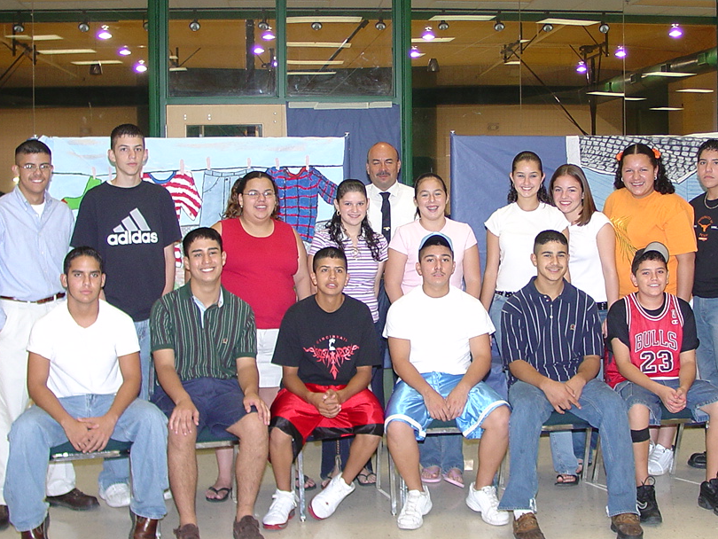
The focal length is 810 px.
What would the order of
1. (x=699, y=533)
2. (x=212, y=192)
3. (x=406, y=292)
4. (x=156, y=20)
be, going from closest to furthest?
(x=699, y=533), (x=406, y=292), (x=212, y=192), (x=156, y=20)

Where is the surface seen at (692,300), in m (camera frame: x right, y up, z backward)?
(1.76, -0.16, -4.19)

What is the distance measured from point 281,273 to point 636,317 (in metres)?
1.72

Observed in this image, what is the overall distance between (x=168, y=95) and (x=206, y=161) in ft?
5.71

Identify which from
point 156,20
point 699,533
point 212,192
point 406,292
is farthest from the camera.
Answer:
point 156,20

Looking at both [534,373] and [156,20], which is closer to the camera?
[534,373]

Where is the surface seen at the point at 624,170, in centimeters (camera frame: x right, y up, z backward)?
(139, 52, -414)

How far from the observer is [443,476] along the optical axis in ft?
14.0

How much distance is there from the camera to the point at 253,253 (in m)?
4.02

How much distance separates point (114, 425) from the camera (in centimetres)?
352

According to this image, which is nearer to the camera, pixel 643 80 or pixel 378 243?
pixel 378 243

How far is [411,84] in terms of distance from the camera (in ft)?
20.9

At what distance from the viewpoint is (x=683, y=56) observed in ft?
22.1

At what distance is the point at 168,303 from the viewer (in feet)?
12.1

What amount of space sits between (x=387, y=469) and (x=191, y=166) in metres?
2.08

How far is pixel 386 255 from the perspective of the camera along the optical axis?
423 cm

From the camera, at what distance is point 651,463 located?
13.8ft

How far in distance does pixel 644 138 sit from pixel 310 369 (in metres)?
2.85

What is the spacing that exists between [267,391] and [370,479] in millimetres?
755

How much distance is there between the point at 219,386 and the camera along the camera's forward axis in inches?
147

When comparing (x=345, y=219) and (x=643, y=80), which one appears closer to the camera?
(x=345, y=219)

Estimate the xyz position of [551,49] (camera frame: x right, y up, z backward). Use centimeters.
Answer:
(160, 184, -657)

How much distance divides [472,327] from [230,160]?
196 cm
